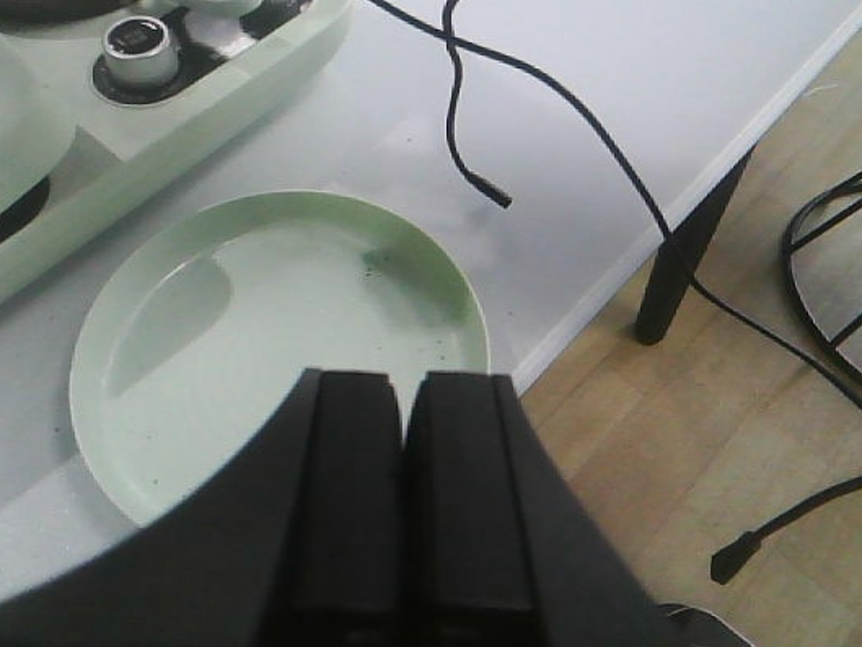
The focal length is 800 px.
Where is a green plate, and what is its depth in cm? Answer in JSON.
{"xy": [274, 284], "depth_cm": 39.9}
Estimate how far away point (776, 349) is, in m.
1.349
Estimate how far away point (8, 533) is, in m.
0.330
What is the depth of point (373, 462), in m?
0.093
